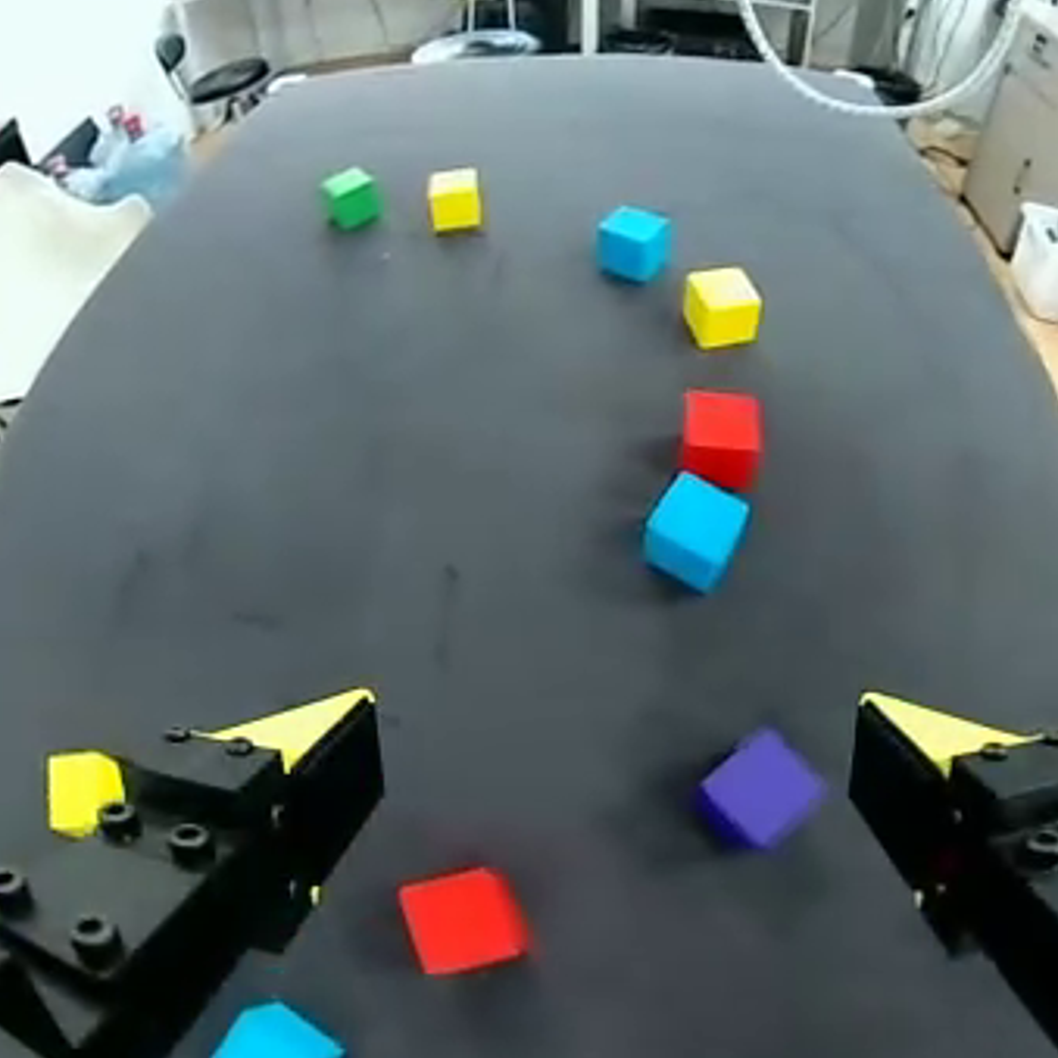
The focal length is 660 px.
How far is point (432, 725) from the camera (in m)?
0.225
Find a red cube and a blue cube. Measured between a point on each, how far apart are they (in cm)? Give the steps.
Red cube: pixel (719, 419), depth ≈ 27.6 cm
Blue cube: pixel (697, 525), depth ≈ 24.5 cm
Gap in the image plane ≈ 4.4 cm
Depth gap = 27.6 - 24.5 = 3.1 cm
Total distance = sqrt(gap in the image plane^2 + depth gap^2) = sqrt(4.4^2 + 3.1^2) = 5.4 cm
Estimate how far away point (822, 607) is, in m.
0.258
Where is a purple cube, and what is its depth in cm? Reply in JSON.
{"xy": [759, 794], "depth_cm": 18.6}
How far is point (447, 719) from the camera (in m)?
0.227
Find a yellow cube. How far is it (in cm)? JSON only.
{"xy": [725, 307], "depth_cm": 32.2}
